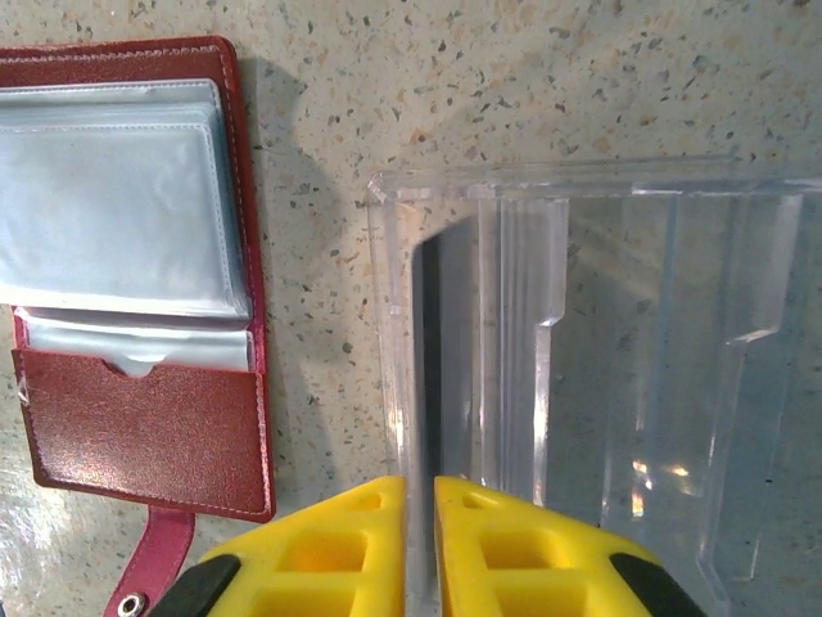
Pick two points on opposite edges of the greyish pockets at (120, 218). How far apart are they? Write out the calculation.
Actual size ≈ 9.5 cm
Endpoints: (114, 84), (128, 374)
Size in the image = √((128 - 114)² + (374 - 84)²) = 290 px
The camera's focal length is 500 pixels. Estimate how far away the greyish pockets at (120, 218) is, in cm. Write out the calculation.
Distance from the camera = focal length × actual size / size in the image = 500 × 9.5 / 290 = 16.4 cm
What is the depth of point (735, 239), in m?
0.128
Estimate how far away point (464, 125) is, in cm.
13.4
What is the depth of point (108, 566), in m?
0.222
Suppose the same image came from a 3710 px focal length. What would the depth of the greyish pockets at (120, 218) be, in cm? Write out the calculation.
Distance from the camera = focal length × actual size / size in the image = 3710 × 9.5 / 290 = 121.5 cm
